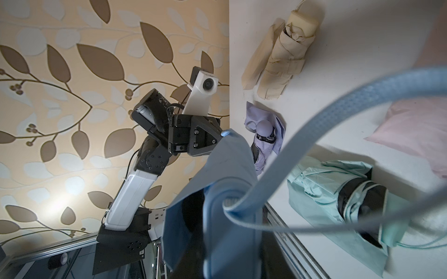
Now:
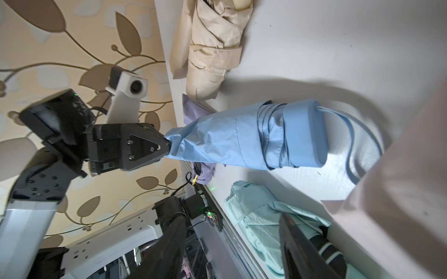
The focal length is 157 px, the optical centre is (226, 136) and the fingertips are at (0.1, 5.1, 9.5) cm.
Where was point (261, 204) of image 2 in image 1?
[315, 163]
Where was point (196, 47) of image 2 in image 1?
[274, 60]
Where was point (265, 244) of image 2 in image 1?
[321, 182]
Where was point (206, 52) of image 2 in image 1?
[280, 63]
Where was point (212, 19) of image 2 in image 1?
[290, 43]
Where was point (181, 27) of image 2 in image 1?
[261, 50]
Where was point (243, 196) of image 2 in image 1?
[300, 161]
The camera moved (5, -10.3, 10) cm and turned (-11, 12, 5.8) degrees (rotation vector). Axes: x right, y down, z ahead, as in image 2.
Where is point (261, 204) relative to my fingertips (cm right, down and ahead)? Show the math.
Same point in image 1: (315, 163)
Lens distortion: small
Corrected for the turn = (315, 163) rotated by (11, -12, -5.8) degrees = (276, 125)
Disparity in y = 125 - 204 = -79 px
Pixels from centre = 125 - 136 = -11 px
Depth = (focal length * move down - pixels from centre * move ahead) / disparity = (157 * (-10.3) - (-11) * 10) / (-79) = (-1617.1 - (-110)) / (-79) = -1507.1 / (-79) = 19.1 cm
Right of the camera ~ 4.2 cm
Down from the camera ~ 7.7 cm
From the fingertips = (right, down, depth) - fingertips = (4.2, 7.7, 19.1) - (0.1, 5.1, 9.5) = (4.1, 2.6, 9.6) cm
Between the fingers? no
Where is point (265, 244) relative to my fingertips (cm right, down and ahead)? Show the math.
Same point in image 1: (321, 182)
Lens distortion: small
Corrected for the turn = (321, 182) rotated by (11, -12, -5.8) degrees = (281, 141)
Disparity in y = 141 - 244 = -103 px
Pixels from centre = 141 - 136 = 5 px
Depth = (focal length * move down - pixels from centre * move ahead) / disparity = (157 * (-10.3) - 5 * 10) / (-103) = (-1617.1 - 50) / (-103) = -1667.1 / (-103) = 16.2 cm
Right of the camera ~ 4.0 cm
Down from the camera ~ 10.4 cm
From the fingertips = (right, down, depth) - fingertips = (4.0, 10.4, 16.2) - (0.1, 5.1, 9.5) = (3.9, 5.3, 6.7) cm
Between the fingers? no
